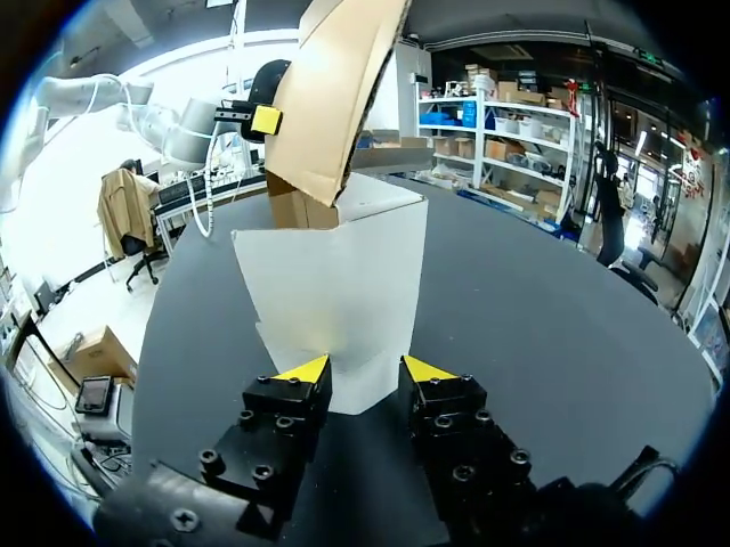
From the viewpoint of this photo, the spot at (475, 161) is 249 cm away.
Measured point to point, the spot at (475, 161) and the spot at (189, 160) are 296 cm apart.
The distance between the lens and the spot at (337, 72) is 7 cm.
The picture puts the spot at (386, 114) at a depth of 307 cm.
